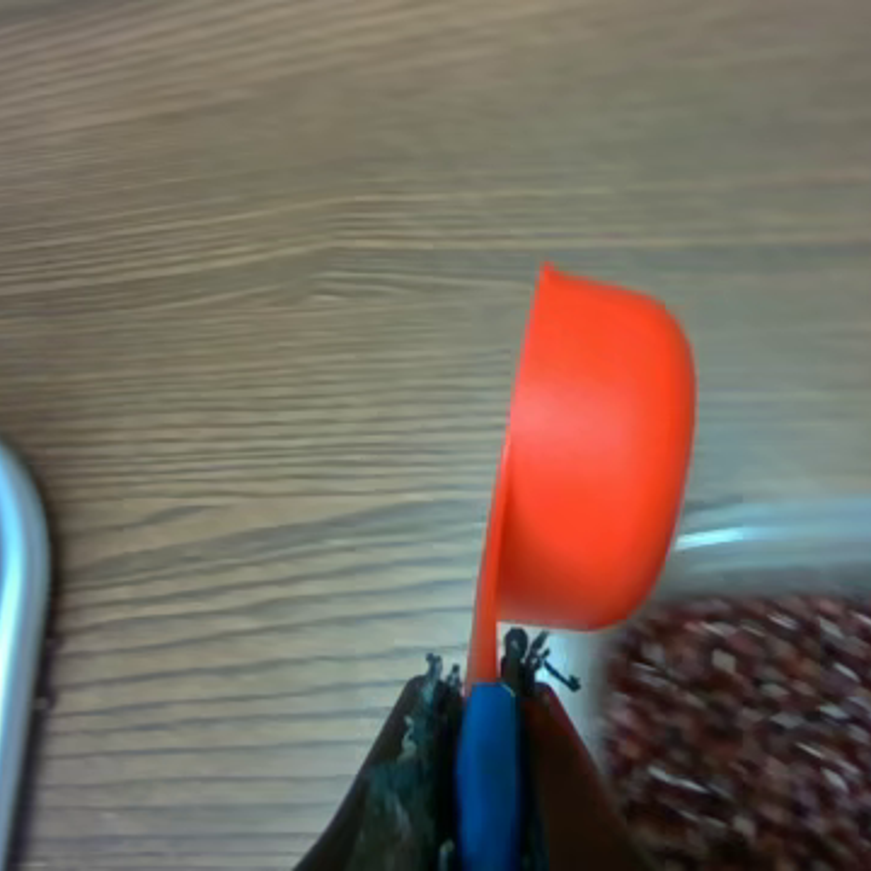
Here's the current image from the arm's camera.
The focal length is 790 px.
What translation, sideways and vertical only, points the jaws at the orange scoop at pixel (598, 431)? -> 13 mm to the right and 25 mm up
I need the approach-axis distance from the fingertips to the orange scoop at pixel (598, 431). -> Approx. 28 mm
